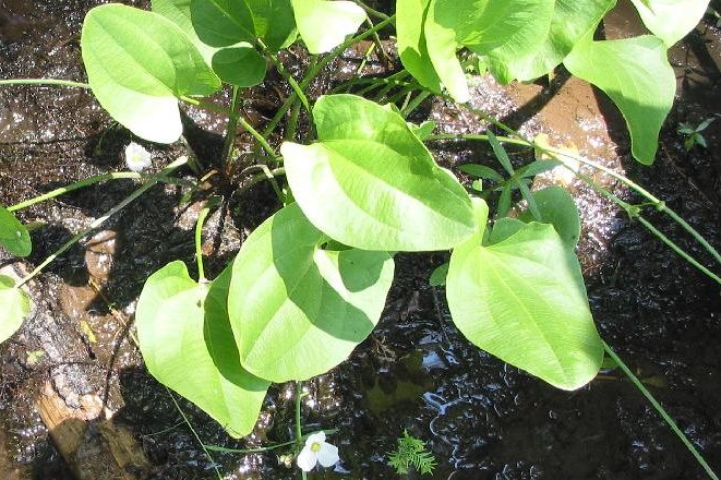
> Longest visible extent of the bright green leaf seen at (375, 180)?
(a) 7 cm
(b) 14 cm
b
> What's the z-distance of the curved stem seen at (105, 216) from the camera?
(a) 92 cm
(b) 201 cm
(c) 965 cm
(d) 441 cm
a
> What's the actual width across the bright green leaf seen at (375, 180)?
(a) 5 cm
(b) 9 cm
b
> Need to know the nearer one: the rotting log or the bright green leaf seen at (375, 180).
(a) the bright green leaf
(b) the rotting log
a
